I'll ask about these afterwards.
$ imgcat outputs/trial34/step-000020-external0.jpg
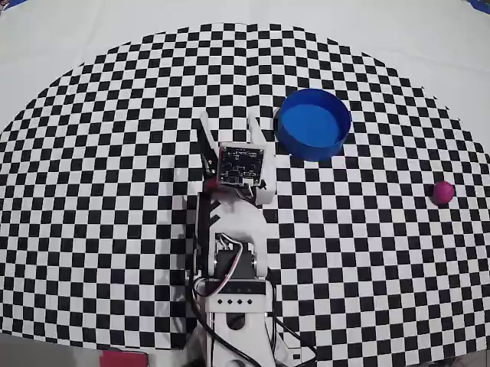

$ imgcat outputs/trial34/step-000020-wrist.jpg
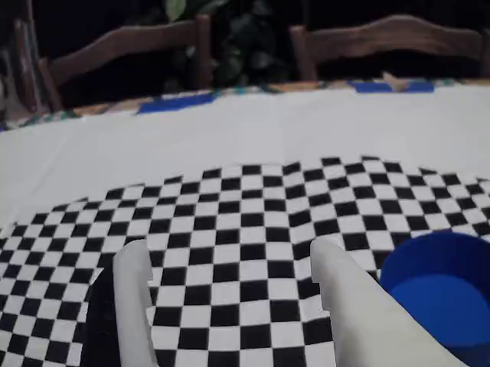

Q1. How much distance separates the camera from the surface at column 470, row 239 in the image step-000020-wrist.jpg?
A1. 0.261 m

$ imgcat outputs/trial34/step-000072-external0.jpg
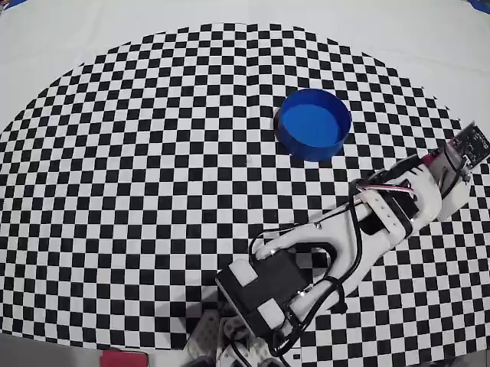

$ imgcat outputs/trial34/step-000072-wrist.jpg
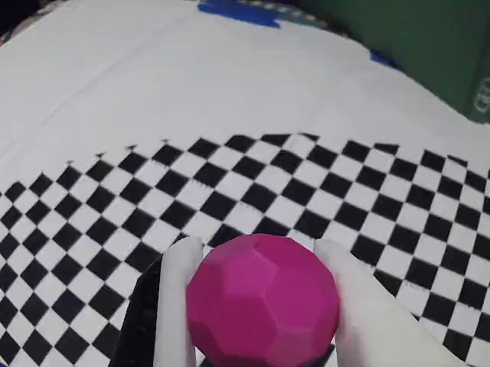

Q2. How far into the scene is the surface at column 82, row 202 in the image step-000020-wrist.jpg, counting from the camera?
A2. 0.397 m

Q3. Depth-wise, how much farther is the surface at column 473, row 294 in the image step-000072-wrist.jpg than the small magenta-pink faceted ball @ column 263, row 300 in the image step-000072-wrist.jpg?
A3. 0.163 m

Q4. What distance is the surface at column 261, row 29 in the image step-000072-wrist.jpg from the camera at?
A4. 0.445 m

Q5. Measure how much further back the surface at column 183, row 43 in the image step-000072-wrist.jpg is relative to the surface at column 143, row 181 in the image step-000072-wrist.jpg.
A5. 0.128 m

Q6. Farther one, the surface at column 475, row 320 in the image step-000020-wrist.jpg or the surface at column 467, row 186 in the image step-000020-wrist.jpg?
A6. the surface at column 467, row 186 in the image step-000020-wrist.jpg

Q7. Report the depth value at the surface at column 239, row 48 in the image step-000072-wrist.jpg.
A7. 0.417 m

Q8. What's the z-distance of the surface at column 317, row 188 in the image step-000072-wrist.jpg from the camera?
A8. 0.296 m

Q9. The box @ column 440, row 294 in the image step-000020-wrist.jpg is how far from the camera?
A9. 0.270 m

